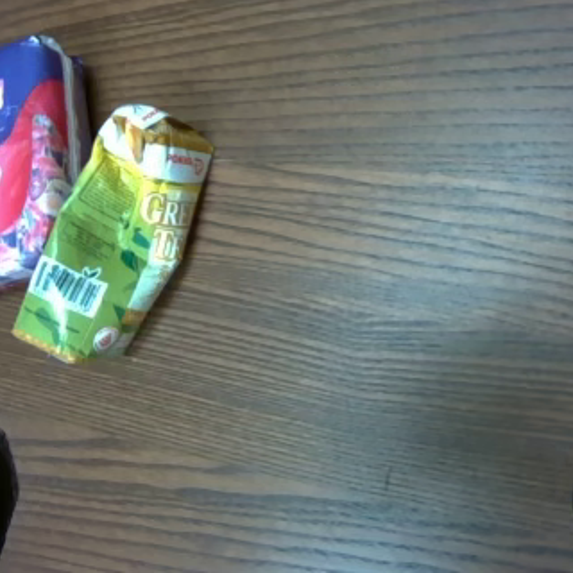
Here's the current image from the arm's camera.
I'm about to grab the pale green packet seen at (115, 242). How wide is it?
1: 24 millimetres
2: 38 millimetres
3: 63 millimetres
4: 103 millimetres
3
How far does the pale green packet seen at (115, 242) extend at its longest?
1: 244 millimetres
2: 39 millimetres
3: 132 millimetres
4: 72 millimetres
3
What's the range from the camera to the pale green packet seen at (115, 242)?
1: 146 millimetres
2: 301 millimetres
2
